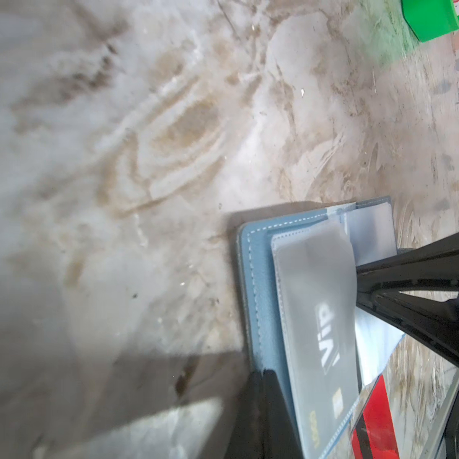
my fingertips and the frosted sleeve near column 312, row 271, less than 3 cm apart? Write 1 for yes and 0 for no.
0
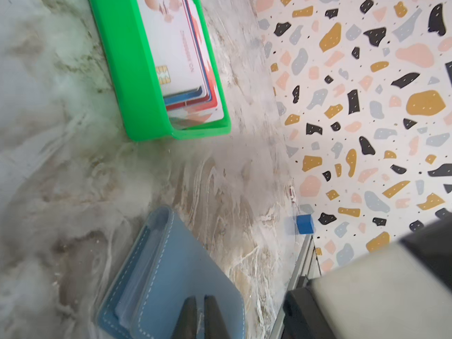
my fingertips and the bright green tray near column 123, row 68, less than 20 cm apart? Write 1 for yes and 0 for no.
1
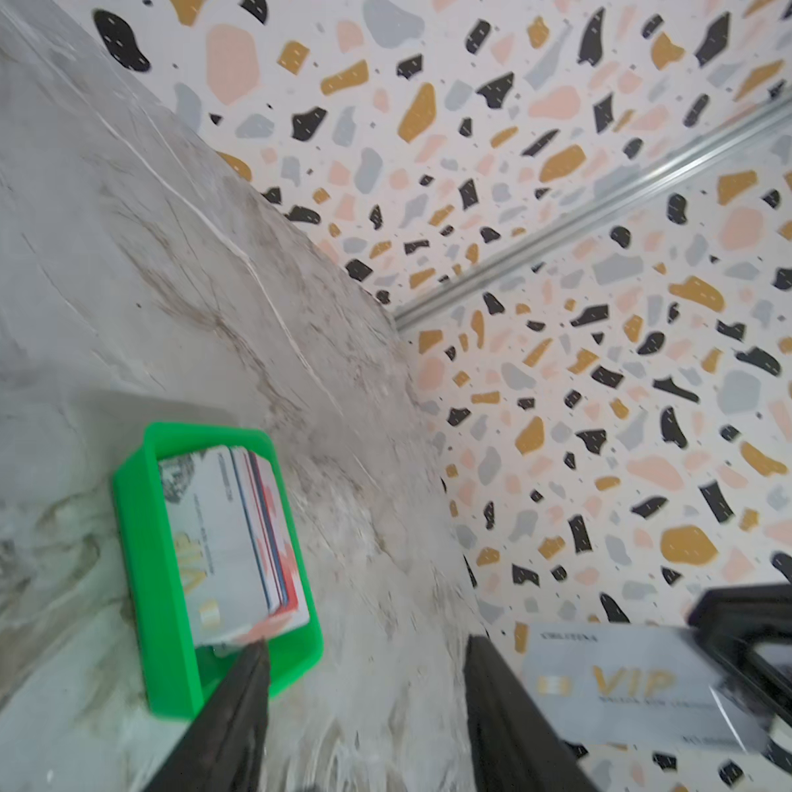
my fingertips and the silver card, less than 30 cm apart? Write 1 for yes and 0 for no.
1
